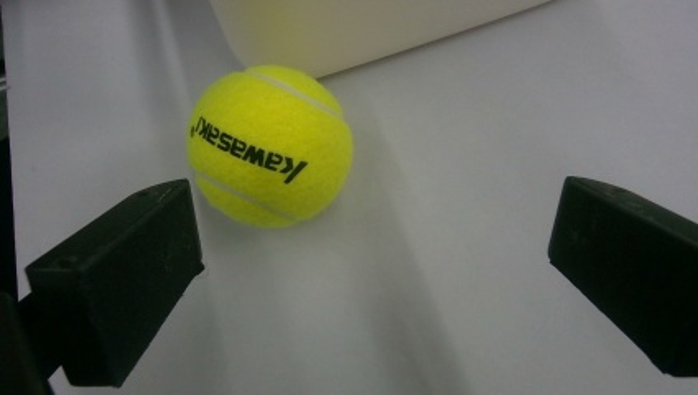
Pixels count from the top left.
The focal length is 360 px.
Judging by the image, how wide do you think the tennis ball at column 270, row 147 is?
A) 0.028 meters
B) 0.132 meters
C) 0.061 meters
C

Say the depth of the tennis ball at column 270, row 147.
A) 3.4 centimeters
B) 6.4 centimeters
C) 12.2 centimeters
C

